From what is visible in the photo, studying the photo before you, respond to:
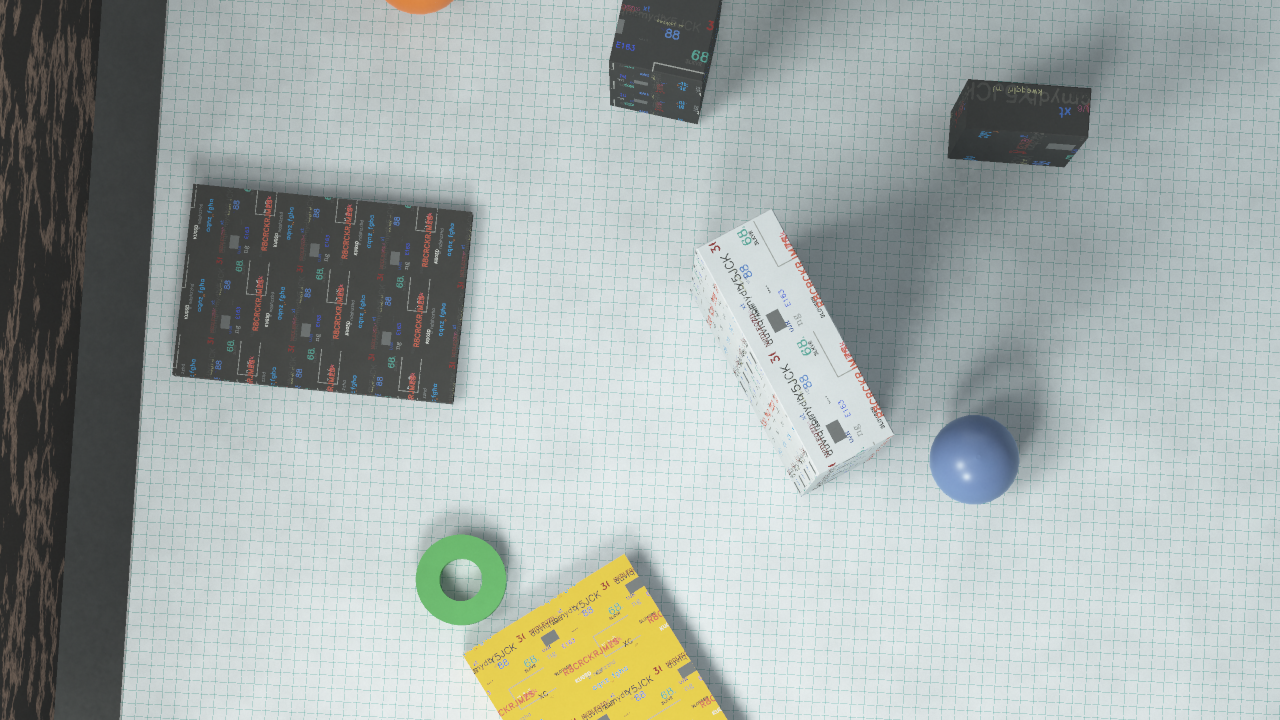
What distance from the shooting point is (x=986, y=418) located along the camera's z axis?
3.065m

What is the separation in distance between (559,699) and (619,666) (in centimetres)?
5.1

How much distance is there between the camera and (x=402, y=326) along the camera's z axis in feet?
10.165

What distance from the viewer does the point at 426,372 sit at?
309.5 cm

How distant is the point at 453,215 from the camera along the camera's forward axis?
3.105 metres

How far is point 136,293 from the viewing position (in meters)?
3.863

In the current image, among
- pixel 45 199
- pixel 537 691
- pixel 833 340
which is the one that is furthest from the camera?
pixel 45 199

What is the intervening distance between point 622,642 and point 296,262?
1.230ft

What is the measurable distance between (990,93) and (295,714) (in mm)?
694

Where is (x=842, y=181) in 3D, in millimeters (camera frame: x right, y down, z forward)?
(153, -135, 3126)

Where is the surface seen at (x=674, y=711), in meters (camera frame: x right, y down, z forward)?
(0.026, 0.261, 3.071)

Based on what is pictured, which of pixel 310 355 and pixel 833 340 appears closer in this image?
pixel 833 340

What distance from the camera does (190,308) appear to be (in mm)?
3099

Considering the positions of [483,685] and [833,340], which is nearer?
[833,340]

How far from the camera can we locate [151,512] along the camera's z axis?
10.183ft

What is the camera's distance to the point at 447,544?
121.38 inches

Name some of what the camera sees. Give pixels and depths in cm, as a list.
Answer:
- box [1019, 123]: 296.4 cm

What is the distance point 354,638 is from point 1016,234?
583mm
